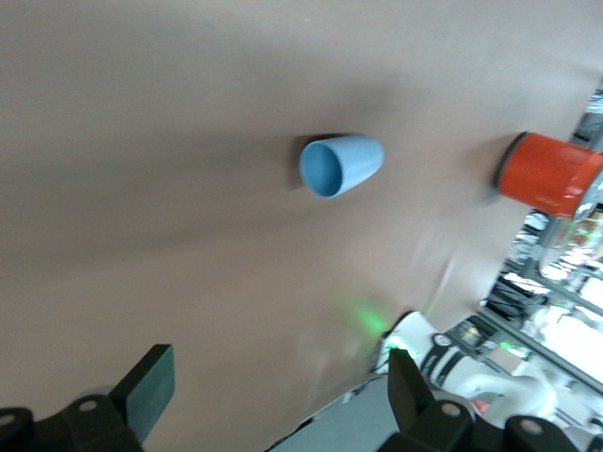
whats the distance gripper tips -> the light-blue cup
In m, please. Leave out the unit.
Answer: 0.375
